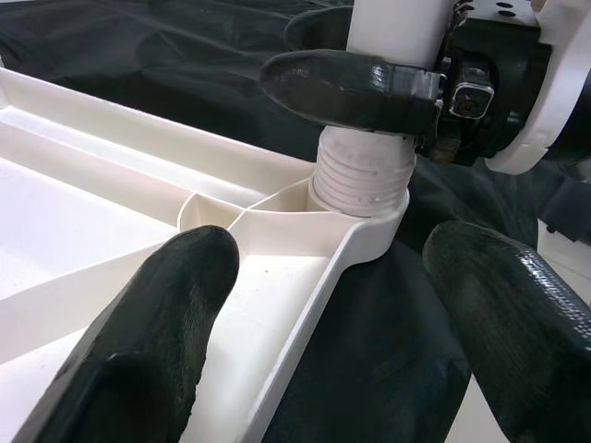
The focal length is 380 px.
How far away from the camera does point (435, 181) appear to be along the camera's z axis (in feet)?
0.858

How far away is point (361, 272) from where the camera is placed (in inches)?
8.30

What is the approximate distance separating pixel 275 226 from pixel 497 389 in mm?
121

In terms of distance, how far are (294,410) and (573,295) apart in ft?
0.401

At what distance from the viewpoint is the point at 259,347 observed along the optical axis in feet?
0.490

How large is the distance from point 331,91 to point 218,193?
112 mm

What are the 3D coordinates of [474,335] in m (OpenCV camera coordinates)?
(0.036, 0.023, 0.075)

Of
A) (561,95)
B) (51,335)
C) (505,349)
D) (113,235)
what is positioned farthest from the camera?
(113,235)

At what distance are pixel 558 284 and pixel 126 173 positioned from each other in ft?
0.628

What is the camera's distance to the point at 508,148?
0.133 m

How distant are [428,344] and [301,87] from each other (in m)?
0.133

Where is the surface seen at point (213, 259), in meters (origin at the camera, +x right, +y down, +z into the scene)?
(-0.019, 0.009, 0.085)

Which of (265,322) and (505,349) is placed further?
(265,322)

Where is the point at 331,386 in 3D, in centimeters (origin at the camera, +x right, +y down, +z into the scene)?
(1.5, 7.2, 16.2)

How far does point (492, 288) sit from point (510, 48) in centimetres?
9.0

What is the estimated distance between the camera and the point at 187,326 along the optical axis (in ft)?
0.227

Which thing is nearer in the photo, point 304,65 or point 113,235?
point 304,65

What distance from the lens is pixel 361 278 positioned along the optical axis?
0.208 metres

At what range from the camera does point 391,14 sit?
12.5 cm

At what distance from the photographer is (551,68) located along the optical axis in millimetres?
115

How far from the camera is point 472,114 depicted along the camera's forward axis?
123mm

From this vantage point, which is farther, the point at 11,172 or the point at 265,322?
the point at 11,172

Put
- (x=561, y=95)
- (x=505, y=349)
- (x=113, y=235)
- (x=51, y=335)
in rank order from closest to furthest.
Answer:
(x=505, y=349)
(x=561, y=95)
(x=51, y=335)
(x=113, y=235)
